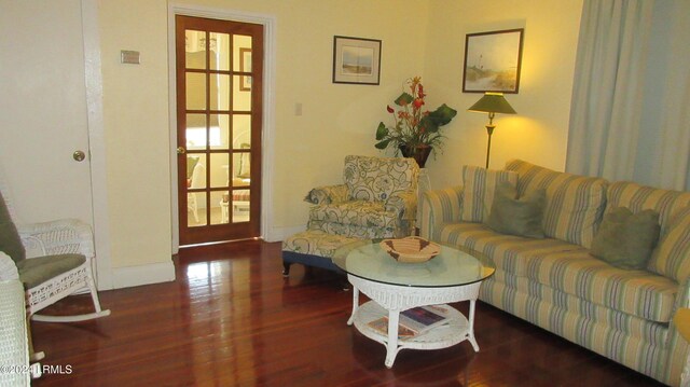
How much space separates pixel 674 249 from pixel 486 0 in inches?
116

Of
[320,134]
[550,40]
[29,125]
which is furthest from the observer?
[320,134]

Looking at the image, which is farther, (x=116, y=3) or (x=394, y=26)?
(x=394, y=26)

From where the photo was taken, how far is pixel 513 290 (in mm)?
3365

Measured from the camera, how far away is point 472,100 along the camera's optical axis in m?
5.07

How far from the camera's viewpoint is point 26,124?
3342mm

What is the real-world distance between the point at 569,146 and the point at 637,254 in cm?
132

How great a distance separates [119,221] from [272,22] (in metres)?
2.22

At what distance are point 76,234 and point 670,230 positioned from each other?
11.2ft

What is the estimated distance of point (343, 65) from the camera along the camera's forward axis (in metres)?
5.17

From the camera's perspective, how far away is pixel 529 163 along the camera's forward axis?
4.38 m

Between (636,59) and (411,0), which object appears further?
(411,0)

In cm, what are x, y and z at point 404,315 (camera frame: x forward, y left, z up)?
(306, -35, -70)

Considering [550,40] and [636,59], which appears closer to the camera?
[636,59]

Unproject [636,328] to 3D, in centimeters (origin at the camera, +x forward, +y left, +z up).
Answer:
(272, -150, -69)

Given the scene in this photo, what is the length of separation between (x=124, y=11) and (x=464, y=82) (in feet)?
10.1

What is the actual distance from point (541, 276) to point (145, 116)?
2791 millimetres

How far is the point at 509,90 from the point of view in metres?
4.67

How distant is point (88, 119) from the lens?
3.49 m

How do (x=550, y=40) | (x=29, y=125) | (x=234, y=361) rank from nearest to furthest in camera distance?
(x=234, y=361) → (x=29, y=125) → (x=550, y=40)

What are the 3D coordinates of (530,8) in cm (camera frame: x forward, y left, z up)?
(446, -157, 156)

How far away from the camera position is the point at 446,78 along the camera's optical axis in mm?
5367

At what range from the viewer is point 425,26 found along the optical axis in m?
5.61
